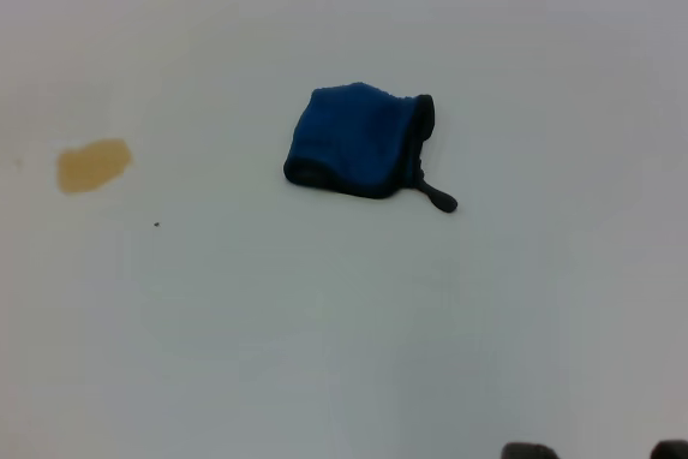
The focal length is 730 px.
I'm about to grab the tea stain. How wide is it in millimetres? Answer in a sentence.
In reality, the tea stain is 67 millimeters wide.

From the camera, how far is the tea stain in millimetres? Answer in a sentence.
The tea stain is at a depth of 644 millimeters.

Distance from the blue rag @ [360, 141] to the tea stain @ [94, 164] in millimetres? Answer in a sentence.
As the crow flies, the tea stain to the blue rag is 234 millimeters.

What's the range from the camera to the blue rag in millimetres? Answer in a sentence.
Looking through the camera, the blue rag is about 624 millimeters away.

